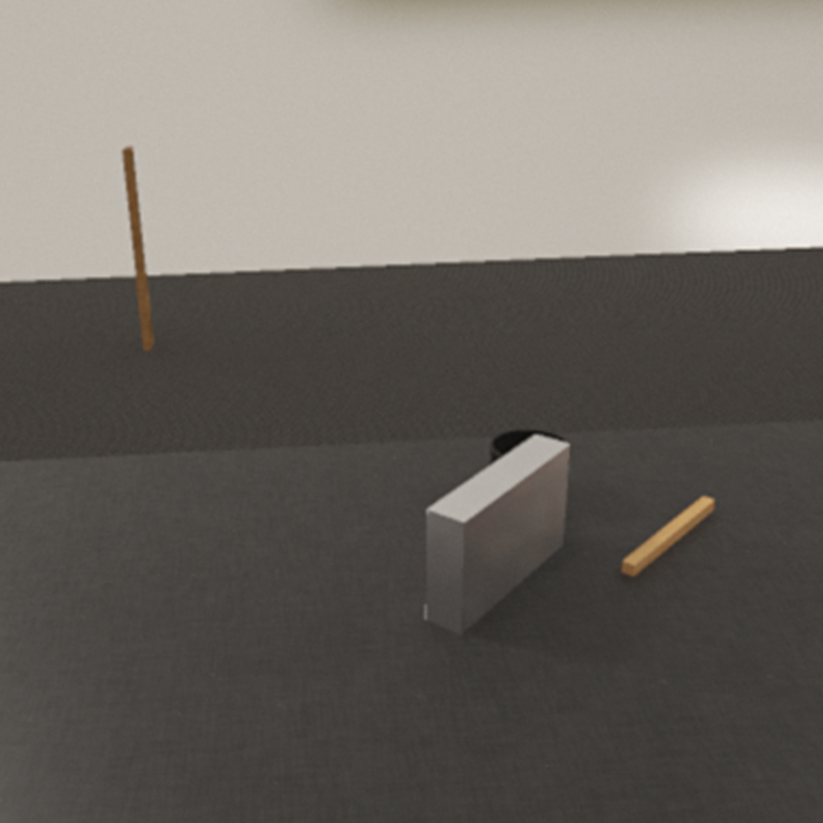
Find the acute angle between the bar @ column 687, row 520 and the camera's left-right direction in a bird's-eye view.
approximately 50 degrees
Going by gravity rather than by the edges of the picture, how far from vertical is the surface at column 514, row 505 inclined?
approximately 0 degrees
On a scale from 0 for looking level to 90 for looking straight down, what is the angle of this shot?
approximately 23 degrees
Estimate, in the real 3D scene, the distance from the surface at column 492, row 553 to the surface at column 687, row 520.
approximately 0.207 m
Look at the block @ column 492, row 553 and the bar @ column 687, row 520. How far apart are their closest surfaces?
approximately 0.054 m
